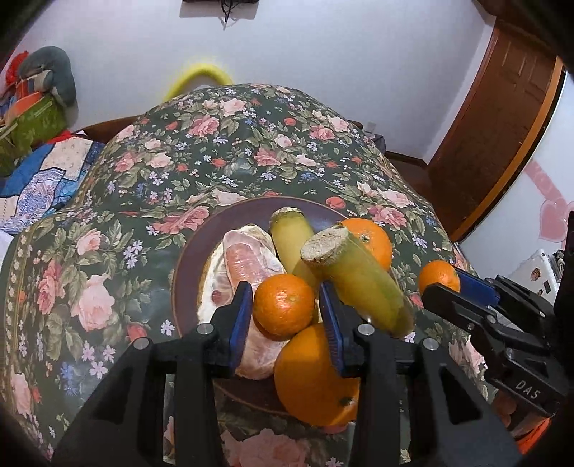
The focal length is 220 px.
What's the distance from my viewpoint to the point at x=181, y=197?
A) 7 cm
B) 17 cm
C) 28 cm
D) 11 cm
C

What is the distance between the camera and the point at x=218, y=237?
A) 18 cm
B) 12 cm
A

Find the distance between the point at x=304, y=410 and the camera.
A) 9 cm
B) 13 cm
A

